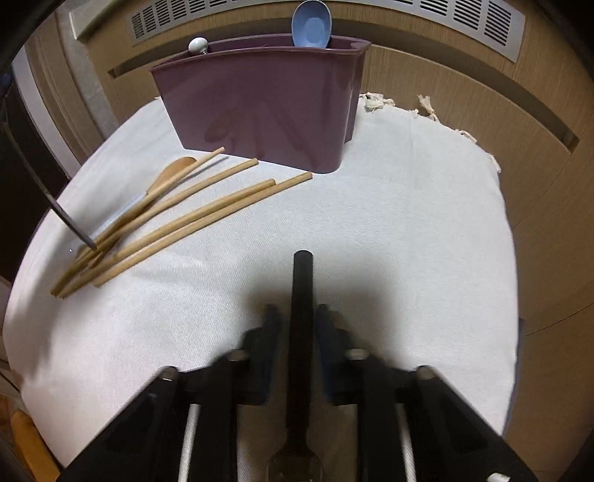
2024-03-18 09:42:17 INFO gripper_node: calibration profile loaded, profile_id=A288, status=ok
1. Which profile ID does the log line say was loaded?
The log line says profile ID A288 was loaded.
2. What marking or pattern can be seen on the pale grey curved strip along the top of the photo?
It has groups of narrow dark slots, like a vent.
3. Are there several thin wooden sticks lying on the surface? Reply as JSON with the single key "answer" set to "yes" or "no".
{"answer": "yes"}
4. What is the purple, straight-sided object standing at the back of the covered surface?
A plastic bin
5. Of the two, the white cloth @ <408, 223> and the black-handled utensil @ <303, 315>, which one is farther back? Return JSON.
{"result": "white cloth"}
